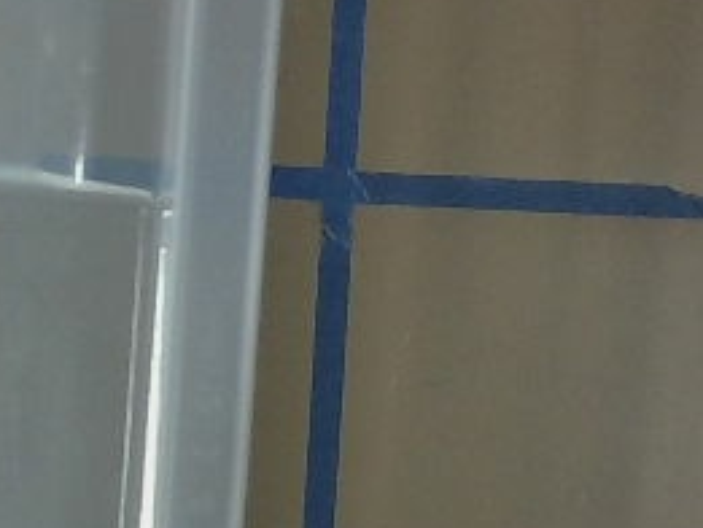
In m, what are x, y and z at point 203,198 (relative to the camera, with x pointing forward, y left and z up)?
(0.199, 0.024, 0.011)

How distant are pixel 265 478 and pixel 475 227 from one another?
102 millimetres

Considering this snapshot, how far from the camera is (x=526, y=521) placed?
1.327 ft

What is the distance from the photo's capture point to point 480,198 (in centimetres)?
39.2

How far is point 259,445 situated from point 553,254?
0.109 metres

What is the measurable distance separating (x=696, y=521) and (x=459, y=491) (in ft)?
0.255

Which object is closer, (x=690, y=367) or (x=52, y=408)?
(x=52, y=408)

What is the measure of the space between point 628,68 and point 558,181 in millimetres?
40

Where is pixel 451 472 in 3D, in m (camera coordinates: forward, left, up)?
(0.400, -0.031, -0.066)

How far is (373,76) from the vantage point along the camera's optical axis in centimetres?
38.4

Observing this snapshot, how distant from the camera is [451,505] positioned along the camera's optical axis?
40.1 cm

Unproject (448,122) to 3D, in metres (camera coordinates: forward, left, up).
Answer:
(0.389, -0.029, 0.043)

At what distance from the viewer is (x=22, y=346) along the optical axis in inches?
14.77

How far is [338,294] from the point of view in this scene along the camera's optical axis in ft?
1.277

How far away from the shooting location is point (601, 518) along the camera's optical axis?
408 millimetres

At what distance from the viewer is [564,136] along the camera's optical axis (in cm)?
39.3

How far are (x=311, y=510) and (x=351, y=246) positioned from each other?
84 mm

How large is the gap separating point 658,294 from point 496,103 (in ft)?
0.260

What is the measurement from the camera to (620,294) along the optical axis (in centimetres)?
40.1
